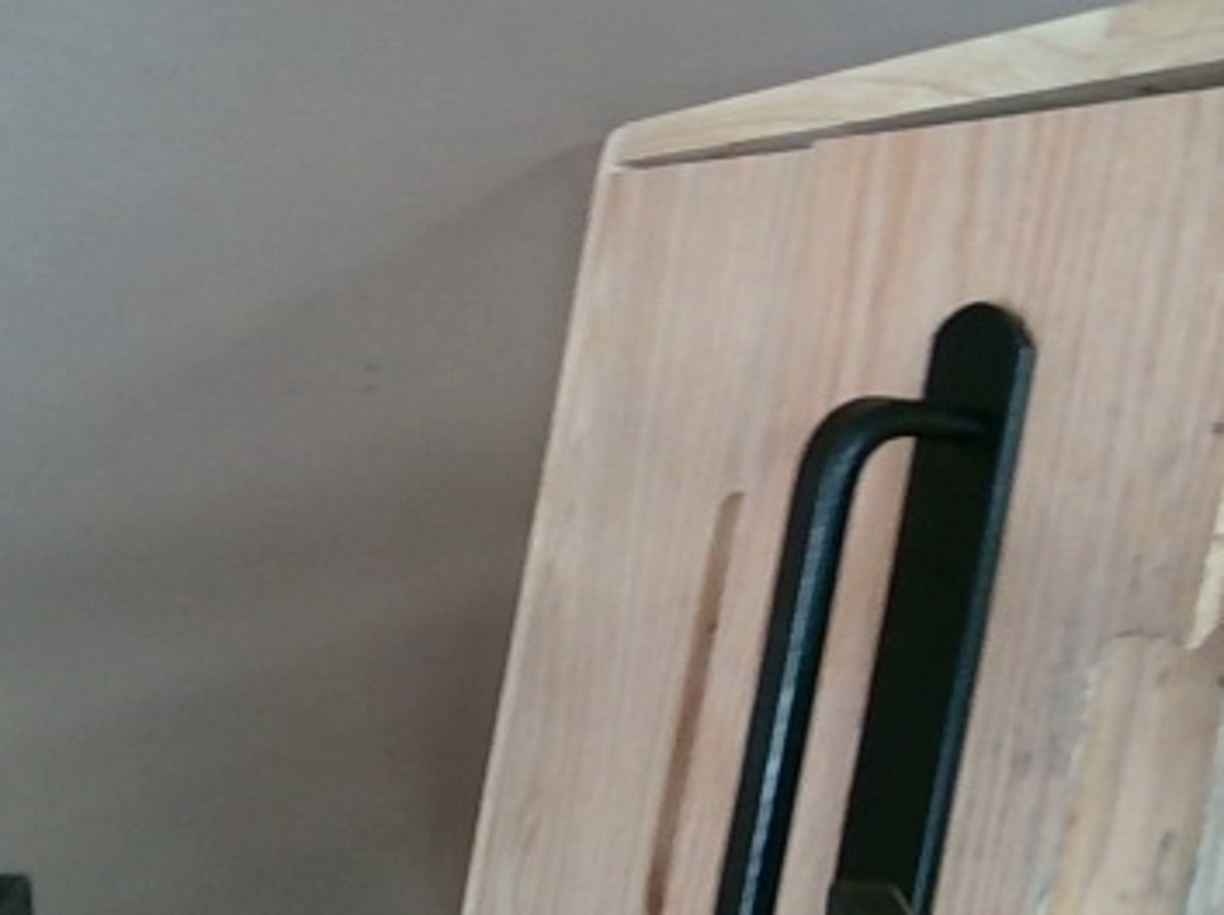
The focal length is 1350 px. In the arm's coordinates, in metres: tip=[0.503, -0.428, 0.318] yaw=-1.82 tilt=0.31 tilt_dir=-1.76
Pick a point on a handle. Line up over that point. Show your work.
Handle: pixel (969, 417)
Where the gripper would land: (197, 429)
Error right in the image ≈ 0.107 m
Error up in the image ≈ 0.039 m
Image right, in the arm's axes = (cos(yaw), sin(yaw)) = (cos(-1.82), sin(-1.82)) = (-0.247, -0.969)
Image up, in the arm's axes = (-sin(yaw), cos(yaw)) = (0.969, -0.247)
Move = error right × image right + error up × image up = 0.107 × (-0.247, -0.969) + 0.039 × (0.969, -0.247) = (0.011, -0.113) m
Goal = tip + move = (0.503, -0.428) + (0.011, -0.113) = (0.514, -0.541) m
Length of the move = √(0.011² + (-0.113)²) = 0.114 m
Lined up before moving (within 0.02 m)? 0.114 ≥ 0.02, so no
